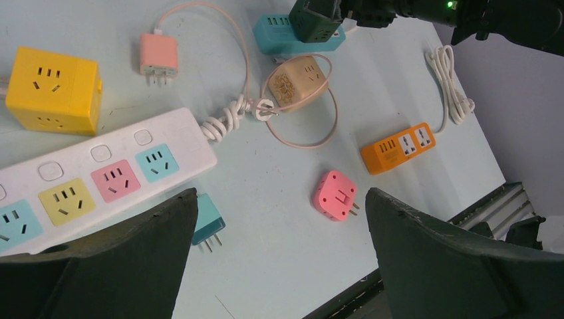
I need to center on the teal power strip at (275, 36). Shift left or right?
Left.
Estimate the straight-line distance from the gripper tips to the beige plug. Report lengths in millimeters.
270 mm.
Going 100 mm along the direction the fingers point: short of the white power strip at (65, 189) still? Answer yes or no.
No.
